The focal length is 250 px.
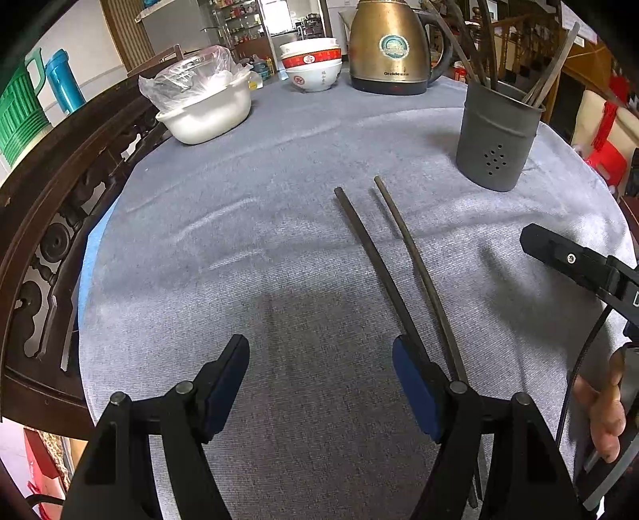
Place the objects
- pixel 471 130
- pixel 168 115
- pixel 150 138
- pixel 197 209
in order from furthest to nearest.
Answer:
pixel 150 138
pixel 168 115
pixel 197 209
pixel 471 130

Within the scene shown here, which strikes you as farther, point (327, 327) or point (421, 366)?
point (327, 327)

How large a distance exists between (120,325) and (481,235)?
326 millimetres

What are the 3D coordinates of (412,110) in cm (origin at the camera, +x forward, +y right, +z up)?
(29.3, 14.3, 25.0)

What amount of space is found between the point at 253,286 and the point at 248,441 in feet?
0.346

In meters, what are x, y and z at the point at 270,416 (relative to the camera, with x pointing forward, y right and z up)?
(0.124, -0.028, -0.082)

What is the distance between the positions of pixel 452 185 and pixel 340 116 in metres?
0.204

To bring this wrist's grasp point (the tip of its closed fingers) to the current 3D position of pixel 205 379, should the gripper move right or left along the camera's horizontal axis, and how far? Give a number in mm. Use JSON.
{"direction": "left", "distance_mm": 42}

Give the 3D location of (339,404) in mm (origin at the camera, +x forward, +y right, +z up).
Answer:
(123, 11, -72)

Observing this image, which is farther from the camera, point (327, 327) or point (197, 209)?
point (197, 209)

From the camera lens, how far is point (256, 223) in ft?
0.670

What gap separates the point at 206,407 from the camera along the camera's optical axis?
6.6cm

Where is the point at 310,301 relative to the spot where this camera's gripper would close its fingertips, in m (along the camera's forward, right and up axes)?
(0.028, -0.005, 0.017)

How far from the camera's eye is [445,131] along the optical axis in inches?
9.94

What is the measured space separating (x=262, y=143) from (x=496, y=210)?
287 millimetres

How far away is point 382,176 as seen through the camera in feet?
0.702

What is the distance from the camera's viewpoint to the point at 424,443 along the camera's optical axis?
4.04 inches

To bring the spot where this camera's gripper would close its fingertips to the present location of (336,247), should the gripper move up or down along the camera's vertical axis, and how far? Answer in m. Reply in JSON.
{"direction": "up", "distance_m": 0.055}

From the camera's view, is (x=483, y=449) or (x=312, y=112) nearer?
(x=483, y=449)

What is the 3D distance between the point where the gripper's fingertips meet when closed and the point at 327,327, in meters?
0.019

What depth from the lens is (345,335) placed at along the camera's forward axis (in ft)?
0.472

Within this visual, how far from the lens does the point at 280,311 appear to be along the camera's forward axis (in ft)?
0.520

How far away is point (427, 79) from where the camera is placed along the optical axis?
0.323 m

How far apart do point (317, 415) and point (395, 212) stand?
146 millimetres

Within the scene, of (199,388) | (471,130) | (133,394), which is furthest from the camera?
(471,130)

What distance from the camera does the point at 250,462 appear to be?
109 millimetres

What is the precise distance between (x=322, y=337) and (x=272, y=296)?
0.148ft
